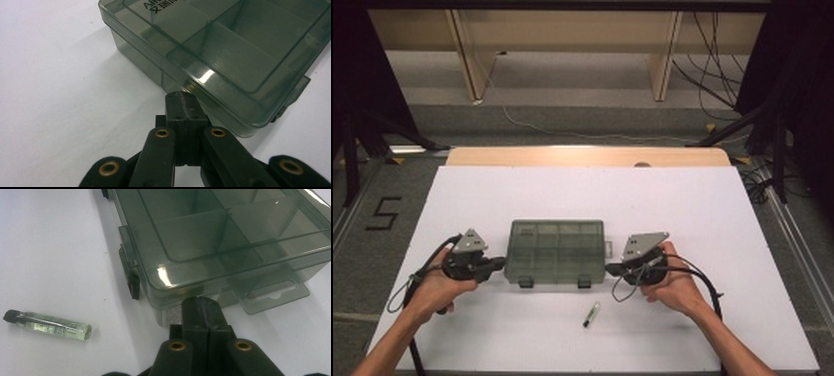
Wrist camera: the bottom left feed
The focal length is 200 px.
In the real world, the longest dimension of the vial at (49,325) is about 5.2cm.
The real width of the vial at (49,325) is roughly 1.1cm.
